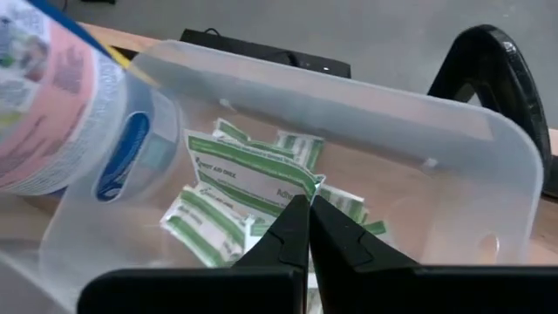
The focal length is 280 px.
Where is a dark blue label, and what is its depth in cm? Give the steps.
Position in the image: (136, 129)
Edge pixels: (103, 200), (143, 113)
Span in pixels = √((143 - 103)² + (200 - 113)²) = 96 px
Physical span ≈ 5.7 cm
Distance = focal length × physical span / span in pixels = 280 × 5.7 / 96 = 16.6 cm
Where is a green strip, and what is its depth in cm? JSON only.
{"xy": [188, 195], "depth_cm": 19.6}
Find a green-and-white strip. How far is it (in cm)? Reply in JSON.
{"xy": [256, 178], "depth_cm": 16.8}
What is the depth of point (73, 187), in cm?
15.1
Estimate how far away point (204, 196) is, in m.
0.192
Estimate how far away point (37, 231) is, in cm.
22.0
